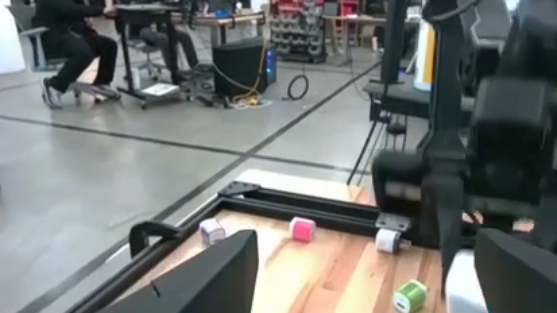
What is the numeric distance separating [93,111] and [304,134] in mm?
2211

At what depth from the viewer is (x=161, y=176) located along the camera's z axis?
10.299 feet

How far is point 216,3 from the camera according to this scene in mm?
5150

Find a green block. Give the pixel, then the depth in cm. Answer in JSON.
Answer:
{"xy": [409, 296], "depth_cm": 52.3}

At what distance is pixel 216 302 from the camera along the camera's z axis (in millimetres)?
80

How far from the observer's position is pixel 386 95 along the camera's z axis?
1080 mm

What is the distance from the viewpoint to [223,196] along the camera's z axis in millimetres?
818

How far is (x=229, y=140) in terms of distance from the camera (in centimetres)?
376.8

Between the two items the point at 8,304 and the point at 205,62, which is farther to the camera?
the point at 205,62

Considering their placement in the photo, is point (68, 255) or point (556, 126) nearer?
point (556, 126)

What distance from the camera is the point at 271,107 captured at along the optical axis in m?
4.778

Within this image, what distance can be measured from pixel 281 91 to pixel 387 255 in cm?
477.6

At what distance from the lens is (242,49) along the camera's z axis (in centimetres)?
483.7

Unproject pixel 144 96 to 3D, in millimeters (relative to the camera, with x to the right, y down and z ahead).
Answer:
(-1387, -629, 4806)

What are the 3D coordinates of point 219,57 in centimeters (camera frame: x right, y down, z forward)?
(-61.5, -105.3, 478.7)

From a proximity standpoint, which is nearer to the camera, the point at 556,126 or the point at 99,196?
the point at 556,126

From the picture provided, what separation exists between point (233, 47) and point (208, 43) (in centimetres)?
50.4

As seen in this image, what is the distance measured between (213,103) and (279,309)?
4.459m
